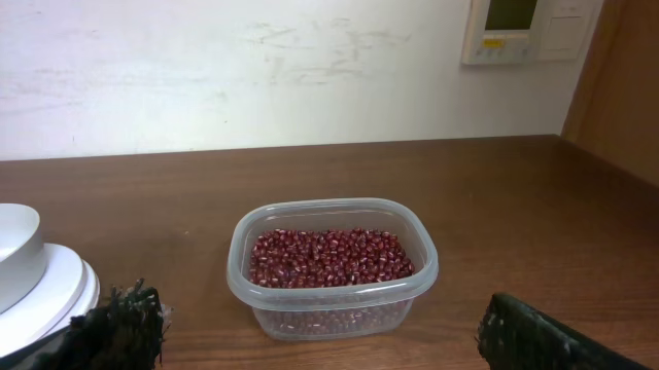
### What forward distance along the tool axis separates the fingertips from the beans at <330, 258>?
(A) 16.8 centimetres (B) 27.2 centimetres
A

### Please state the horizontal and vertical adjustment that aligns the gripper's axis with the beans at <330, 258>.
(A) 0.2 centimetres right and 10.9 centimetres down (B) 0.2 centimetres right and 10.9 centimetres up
A

